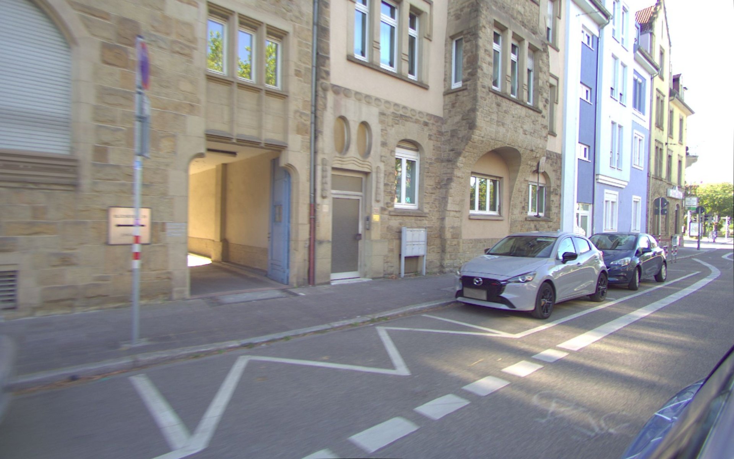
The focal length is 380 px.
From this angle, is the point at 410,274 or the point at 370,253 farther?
the point at 410,274

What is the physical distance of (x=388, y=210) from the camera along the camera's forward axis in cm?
1016

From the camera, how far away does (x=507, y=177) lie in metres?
13.6

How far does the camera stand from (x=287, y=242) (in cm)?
873

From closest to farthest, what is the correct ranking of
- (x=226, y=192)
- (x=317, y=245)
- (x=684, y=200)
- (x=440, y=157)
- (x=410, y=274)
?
(x=317, y=245) < (x=410, y=274) < (x=440, y=157) < (x=226, y=192) < (x=684, y=200)

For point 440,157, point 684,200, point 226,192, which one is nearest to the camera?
point 440,157

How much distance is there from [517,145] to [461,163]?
99.9 inches

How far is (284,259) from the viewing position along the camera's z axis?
880 cm

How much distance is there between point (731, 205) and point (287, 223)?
310 ft

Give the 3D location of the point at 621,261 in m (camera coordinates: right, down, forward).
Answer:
(6.63, 0.88, 9.72)

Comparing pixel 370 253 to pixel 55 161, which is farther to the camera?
pixel 370 253

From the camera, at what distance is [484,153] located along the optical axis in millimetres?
12686

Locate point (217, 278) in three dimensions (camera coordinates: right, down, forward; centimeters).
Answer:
(-344, 122, 901)

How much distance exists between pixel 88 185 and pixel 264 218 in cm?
455

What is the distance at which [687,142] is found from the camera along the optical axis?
32254 mm

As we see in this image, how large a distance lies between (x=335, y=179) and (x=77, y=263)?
17.7 feet

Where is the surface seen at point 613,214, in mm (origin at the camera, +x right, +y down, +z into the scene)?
(13696, -593, 20663)

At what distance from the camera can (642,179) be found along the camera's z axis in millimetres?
23879

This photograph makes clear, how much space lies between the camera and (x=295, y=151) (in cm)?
837

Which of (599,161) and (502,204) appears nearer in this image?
(502,204)

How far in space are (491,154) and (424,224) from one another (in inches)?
152

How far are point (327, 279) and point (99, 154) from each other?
4992 millimetres

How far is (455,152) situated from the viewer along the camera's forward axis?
441 inches
